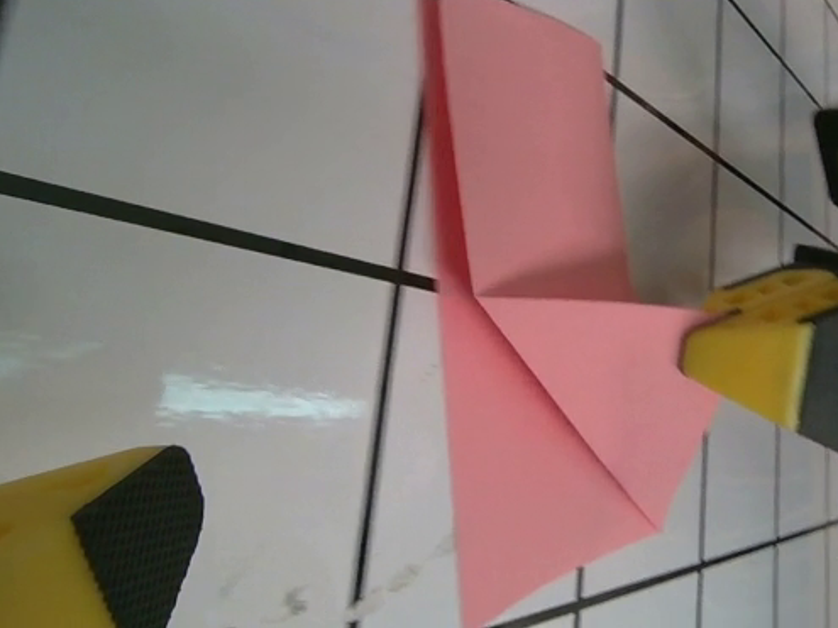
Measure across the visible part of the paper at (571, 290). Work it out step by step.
Actual span: about 19.8 cm
Opposite edges: (553, 21), (591, 560)
Span in pixels = sqrt((591 - 553)^2 + (560 - 21)^2) = 540 px
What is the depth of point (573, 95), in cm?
25.4
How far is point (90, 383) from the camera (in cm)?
12.6
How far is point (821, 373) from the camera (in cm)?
20.7
